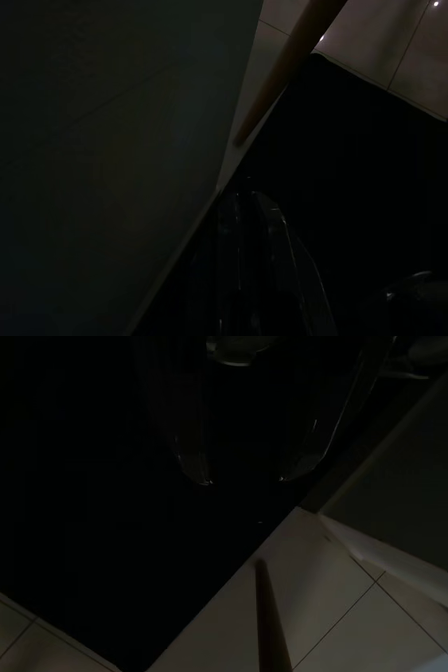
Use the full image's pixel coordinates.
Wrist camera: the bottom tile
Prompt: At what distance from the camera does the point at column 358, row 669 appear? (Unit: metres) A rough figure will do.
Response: roughly 0.86 m

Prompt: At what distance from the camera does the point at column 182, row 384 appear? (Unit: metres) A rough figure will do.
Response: roughly 0.07 m

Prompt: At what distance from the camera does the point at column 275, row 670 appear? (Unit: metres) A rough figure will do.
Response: roughly 0.41 m

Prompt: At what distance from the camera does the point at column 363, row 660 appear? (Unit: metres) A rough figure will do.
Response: roughly 0.86 m

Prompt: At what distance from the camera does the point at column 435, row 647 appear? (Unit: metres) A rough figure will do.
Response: roughly 0.89 m

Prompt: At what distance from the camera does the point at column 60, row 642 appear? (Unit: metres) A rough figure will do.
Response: roughly 0.71 m

